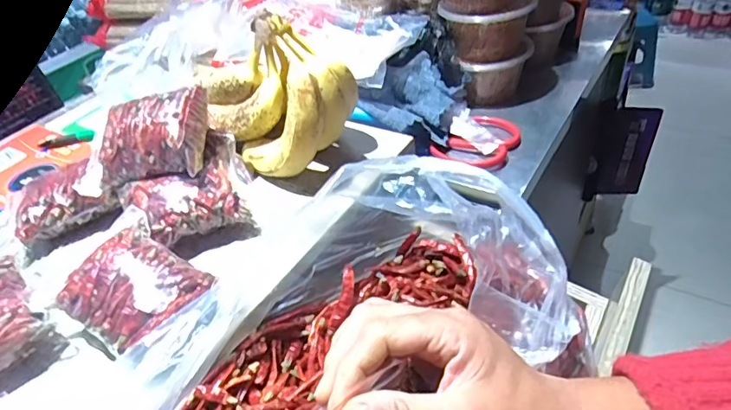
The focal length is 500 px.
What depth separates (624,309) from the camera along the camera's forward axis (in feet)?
1.292

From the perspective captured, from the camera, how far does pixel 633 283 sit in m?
0.410

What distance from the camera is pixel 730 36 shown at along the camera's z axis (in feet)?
6.815

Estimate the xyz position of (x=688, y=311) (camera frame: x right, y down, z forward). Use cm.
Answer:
(82.9, 27.4, 127.6)

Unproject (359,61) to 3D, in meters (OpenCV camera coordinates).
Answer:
(-0.007, -0.175, 0.608)

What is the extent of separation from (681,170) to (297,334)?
65.49 inches

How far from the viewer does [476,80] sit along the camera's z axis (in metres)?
0.611

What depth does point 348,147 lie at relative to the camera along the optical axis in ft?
1.680

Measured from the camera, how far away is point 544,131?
572 mm

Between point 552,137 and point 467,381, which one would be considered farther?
point 552,137

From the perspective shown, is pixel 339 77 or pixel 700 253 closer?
pixel 339 77

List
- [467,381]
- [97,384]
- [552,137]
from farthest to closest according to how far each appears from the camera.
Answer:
[552,137]
[97,384]
[467,381]

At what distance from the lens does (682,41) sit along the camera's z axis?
2.159 m

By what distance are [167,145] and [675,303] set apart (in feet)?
4.391

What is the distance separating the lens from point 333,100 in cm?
43.1

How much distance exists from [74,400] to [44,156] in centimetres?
35.2

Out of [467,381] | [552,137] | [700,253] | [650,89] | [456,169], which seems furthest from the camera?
[650,89]

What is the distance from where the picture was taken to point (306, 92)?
1.328ft

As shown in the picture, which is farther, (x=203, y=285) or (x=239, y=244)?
(x=239, y=244)

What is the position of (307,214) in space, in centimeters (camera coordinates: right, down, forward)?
(-5.0, 0.9, 42.9)

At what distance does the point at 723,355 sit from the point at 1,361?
17.69 inches

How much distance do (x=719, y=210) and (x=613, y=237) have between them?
0.366m
